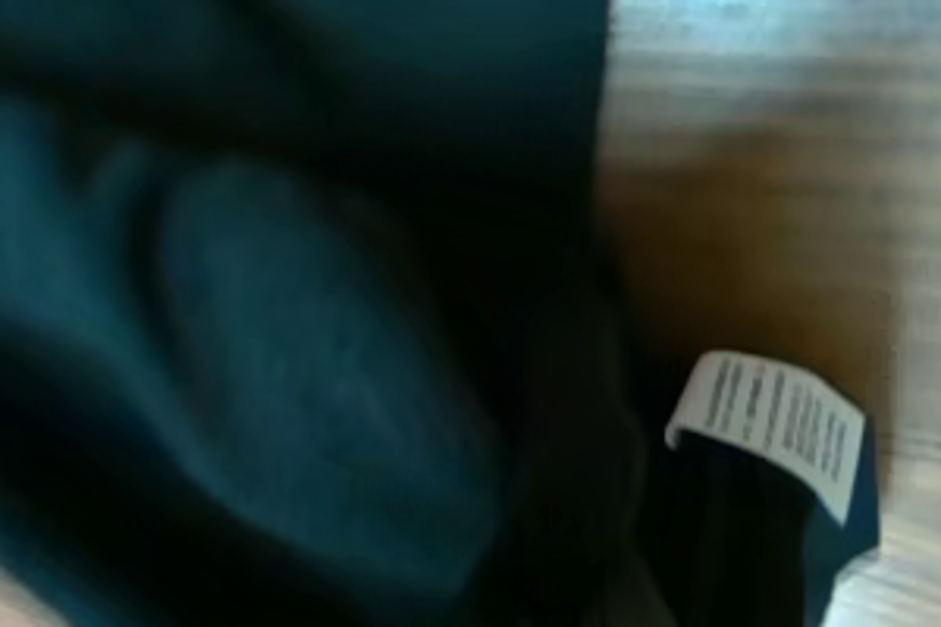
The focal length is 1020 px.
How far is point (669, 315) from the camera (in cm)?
25.3
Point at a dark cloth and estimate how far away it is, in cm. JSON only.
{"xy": [95, 192], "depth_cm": 26.1}
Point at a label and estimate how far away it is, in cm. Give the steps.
Location: (763, 405)
Opposite edges: (689, 385), (857, 462)
Span in the image = √((857 − 689)² + (462 − 385)²) = 185 px
Actual span ≈ 4.0 cm
Distance from the camera = focal length × actual span / span in the image = 1020 × 4.0 / 185 = 22.1 cm
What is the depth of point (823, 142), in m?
0.233
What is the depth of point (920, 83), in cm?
22.4
